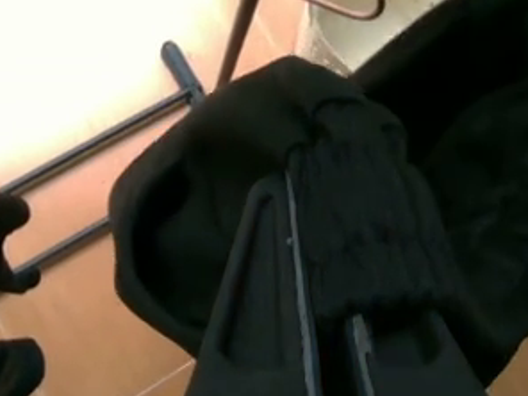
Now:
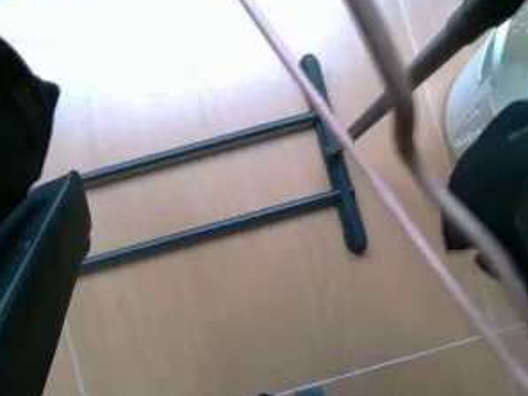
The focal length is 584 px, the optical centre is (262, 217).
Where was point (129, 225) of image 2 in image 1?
[45, 231]
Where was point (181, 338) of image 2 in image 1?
[120, 318]
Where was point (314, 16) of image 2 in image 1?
[162, 8]
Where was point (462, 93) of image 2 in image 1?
[303, 42]
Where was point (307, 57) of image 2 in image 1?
[167, 45]
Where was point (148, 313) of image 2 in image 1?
[85, 304]
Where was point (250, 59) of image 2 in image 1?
[116, 57]
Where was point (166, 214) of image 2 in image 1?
[77, 212]
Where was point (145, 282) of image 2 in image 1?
[74, 278]
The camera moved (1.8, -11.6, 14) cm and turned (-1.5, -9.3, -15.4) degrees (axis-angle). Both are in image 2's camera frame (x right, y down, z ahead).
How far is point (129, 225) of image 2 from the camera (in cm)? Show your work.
Match in image 1: (45, 231)
Lens distortion: small
Corrected for the turn = (45, 231) rotated by (1.5, 9.3, 15.4) degrees = (152, 172)
Disparity in y = 172 - 225 = -53 px
Pixels from centre = 172 - 217 = -45 px
Depth = (focal length * move down - pixels from centre * move ahead) / disparity = (584 * (-11.6) - (-45) * 14) / (-53) = (-6774.4 - (-630)) / (-53) = -6144.4 / (-53) = 115.9 cm
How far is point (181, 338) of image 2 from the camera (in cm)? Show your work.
Match in image 1: (120, 318)
Lens distortion: small
Corrected for the turn = (120, 318) rotated by (1.5, 9.3, 15.4) degrees = (198, 272)
Disparity in y = 272 - 338 = -66 px
Pixels from centre = 272 - 217 = 55 px
Depth = (focal length * move down - pixels from centre * move ahead) / disparity = (584 * (-11.6) - 55 * 14) / (-66) = (-6774.4 - 770) / (-66) = -7544.4 / (-66) = 114.3 cm
